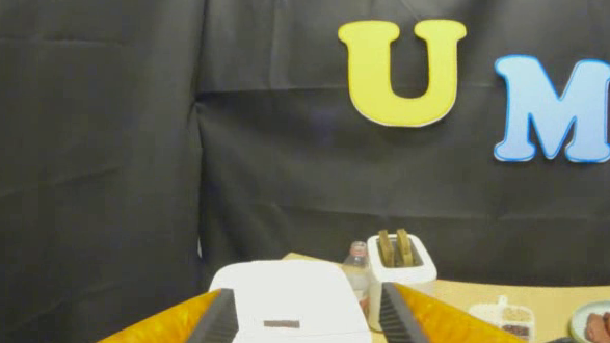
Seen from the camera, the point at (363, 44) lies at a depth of 34.4 inches.
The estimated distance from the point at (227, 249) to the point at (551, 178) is 43.2 inches.
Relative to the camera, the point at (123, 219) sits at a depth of 34.3 inches.
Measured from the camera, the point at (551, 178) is 27.8 inches away.
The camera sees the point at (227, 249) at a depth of 46.7 inches.
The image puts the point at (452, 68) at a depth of 30.6 inches.
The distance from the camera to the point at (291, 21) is 38.0 inches.
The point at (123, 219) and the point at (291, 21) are 34.4 inches apart.
